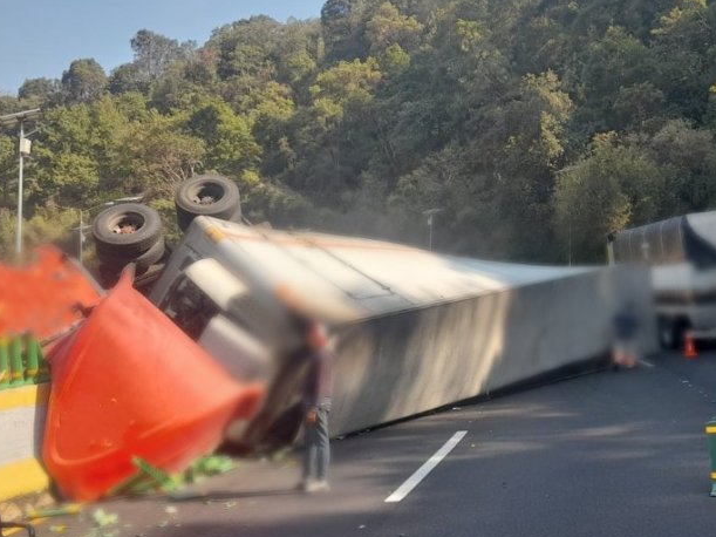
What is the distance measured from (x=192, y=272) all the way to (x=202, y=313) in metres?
0.53

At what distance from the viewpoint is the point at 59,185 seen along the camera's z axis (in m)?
5.38

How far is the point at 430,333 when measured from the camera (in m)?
7.65

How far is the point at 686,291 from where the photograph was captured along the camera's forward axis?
14.2 metres

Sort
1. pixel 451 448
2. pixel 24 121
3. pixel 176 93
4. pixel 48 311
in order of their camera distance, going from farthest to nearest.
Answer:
1. pixel 451 448
2. pixel 176 93
3. pixel 24 121
4. pixel 48 311

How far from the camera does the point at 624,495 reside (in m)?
8.00

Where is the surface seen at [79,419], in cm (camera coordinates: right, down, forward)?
(-132, 72, 477)

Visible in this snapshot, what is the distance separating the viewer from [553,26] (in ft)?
57.4

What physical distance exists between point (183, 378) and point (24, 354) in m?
1.82

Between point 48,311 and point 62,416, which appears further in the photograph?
point 62,416

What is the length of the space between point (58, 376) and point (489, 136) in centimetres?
335

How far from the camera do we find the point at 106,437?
449 cm

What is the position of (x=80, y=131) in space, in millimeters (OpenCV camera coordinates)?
(-1614, -794, 5884)

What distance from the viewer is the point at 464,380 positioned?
11.4 meters

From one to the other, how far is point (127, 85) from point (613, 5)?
58.9 metres

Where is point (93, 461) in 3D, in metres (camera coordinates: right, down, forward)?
(-1.25, 0.91, 4.73)

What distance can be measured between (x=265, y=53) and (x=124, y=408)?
3321mm

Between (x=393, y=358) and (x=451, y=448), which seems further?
(x=451, y=448)

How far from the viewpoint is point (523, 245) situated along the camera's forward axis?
6352mm

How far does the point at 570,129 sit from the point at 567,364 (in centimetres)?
666

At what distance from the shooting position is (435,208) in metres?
5.60

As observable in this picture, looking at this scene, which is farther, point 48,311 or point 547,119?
point 547,119

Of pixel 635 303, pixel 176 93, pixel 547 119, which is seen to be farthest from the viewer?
pixel 635 303
